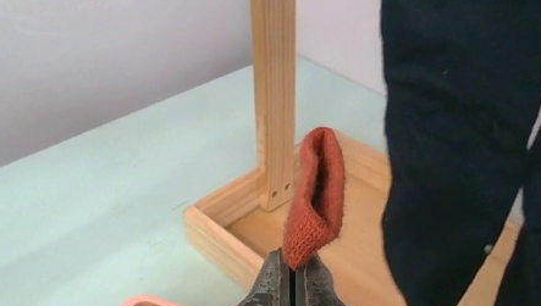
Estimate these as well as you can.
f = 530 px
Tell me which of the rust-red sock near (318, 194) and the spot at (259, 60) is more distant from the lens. the spot at (259, 60)
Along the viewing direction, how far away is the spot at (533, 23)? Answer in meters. roughly 0.206 m
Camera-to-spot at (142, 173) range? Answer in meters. roughly 0.724 m
